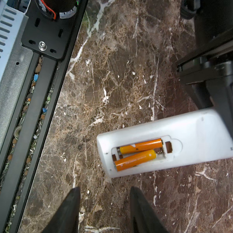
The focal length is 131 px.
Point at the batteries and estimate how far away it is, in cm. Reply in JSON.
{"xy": [141, 146], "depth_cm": 13.5}
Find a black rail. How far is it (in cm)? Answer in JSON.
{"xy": [42, 99], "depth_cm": 23.2}
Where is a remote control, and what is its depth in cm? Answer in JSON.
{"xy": [191, 139], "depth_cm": 12.6}
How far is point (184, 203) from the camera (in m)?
0.303
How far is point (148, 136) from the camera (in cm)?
13.2
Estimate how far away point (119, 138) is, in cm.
13.8
